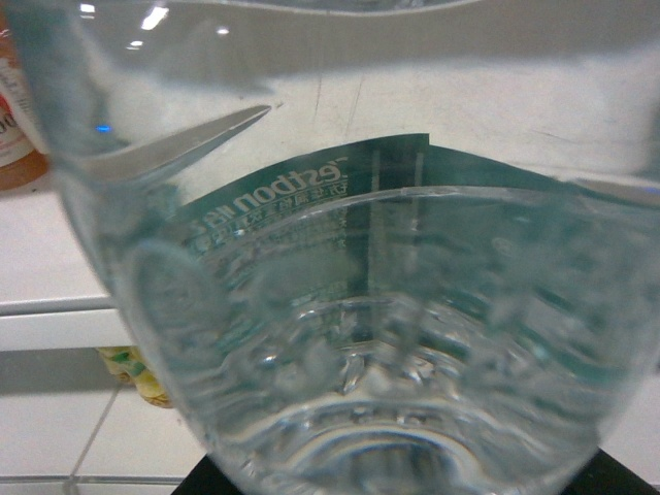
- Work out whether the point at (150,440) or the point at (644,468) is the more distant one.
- The point at (150,440) is more distant.
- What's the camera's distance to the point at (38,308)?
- 25.9 centimetres or so.
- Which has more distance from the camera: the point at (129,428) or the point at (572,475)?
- The point at (129,428) sits farther back.
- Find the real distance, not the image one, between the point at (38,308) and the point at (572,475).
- approx 29.8 centimetres
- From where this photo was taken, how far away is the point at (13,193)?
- Approximately 38.9 centimetres.
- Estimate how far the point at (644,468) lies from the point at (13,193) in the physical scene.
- About 65.6 centimetres apart.
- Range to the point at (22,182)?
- Looks like 39.6 centimetres.
